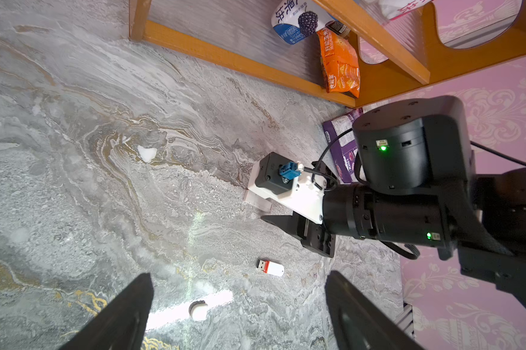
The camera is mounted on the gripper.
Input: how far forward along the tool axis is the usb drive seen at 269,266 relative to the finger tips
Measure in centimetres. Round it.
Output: 16 cm in the pointing direction.
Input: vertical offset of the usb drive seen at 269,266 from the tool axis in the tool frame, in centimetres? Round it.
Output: Shift 19 cm down.
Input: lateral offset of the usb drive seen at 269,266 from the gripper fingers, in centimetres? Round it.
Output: That's 5 cm to the right.
